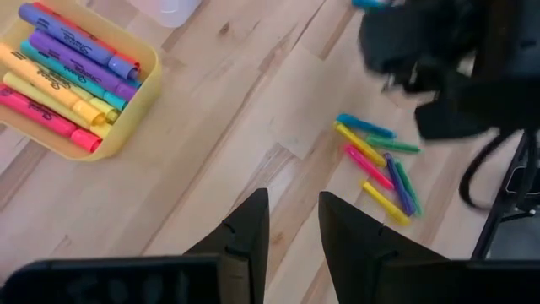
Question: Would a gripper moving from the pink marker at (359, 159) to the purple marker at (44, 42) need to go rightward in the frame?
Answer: No.

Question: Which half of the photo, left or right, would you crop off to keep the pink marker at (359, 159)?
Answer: Left.

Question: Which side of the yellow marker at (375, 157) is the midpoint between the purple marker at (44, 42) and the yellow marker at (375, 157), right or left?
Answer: Left.

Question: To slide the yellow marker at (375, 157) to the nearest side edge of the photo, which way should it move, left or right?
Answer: Right.

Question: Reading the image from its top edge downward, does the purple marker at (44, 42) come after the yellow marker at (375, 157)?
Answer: No.

